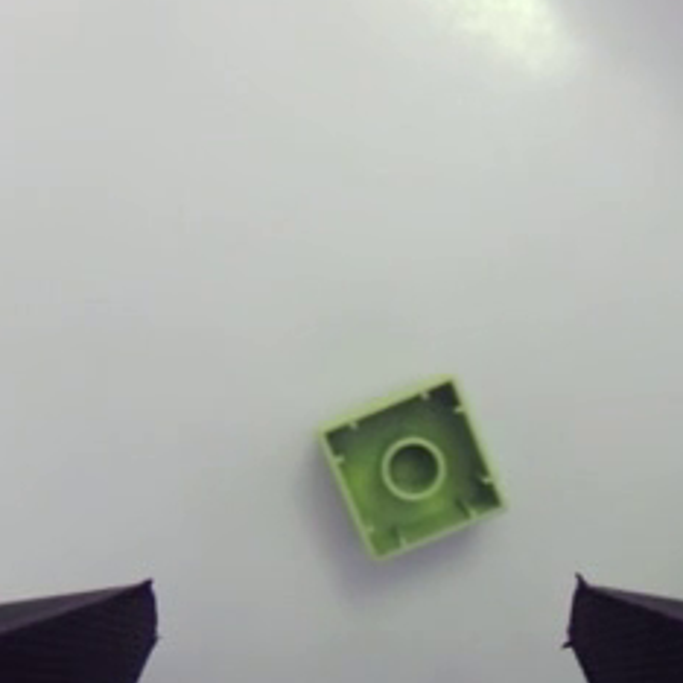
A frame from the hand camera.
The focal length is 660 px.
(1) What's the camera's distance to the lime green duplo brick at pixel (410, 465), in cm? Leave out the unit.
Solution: 14.4
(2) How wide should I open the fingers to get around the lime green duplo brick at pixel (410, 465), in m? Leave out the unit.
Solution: 0.031
